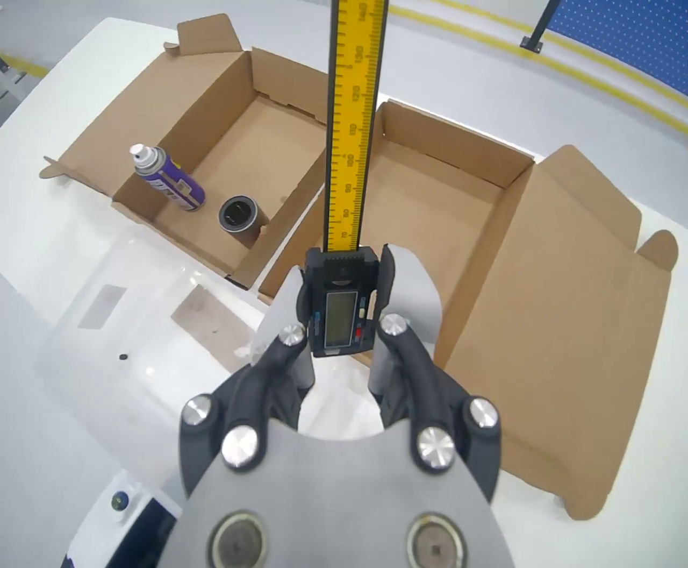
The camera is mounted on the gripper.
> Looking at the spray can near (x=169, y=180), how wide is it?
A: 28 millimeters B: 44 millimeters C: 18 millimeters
B
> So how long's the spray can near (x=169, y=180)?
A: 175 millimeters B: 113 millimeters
B
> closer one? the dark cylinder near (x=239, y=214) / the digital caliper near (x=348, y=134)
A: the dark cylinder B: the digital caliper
B
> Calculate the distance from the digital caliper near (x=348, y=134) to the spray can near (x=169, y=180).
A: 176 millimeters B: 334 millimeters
B
